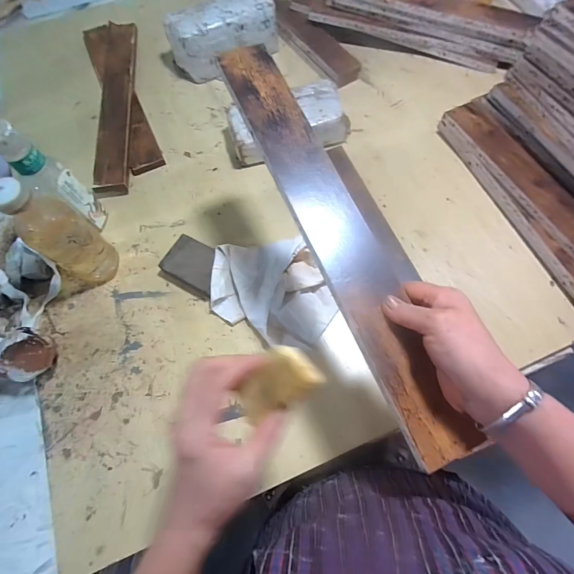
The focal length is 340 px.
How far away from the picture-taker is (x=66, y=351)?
20.35 inches

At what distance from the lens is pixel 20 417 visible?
1.610ft

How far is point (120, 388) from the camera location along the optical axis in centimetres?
49.0

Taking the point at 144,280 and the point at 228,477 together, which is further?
the point at 144,280

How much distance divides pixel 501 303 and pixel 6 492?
756 mm

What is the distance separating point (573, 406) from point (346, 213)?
152.5cm

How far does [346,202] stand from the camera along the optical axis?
336 mm

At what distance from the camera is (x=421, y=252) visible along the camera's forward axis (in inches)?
21.97

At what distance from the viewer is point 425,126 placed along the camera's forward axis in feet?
2.180

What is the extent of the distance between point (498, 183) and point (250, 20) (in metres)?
0.571

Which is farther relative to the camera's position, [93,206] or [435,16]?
[435,16]

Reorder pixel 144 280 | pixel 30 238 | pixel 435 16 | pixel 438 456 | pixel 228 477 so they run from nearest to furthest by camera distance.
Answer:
pixel 228 477, pixel 438 456, pixel 30 238, pixel 144 280, pixel 435 16

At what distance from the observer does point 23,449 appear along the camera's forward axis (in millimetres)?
471

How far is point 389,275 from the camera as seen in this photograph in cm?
32.0

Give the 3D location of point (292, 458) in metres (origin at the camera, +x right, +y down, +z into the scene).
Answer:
(0.008, 0.226, 0.445)

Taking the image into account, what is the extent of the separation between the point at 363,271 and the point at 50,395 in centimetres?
48.2

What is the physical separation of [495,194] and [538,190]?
6.2 cm

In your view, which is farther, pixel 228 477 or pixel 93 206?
pixel 93 206

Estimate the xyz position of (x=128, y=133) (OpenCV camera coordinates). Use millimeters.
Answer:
(-305, -295, 649)

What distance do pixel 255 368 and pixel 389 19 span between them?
2.630ft

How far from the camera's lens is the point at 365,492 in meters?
0.354

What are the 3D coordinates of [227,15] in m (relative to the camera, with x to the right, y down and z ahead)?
(-0.116, -0.533, 0.662)

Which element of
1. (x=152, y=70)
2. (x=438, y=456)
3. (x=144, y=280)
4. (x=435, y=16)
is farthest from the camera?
(x=152, y=70)
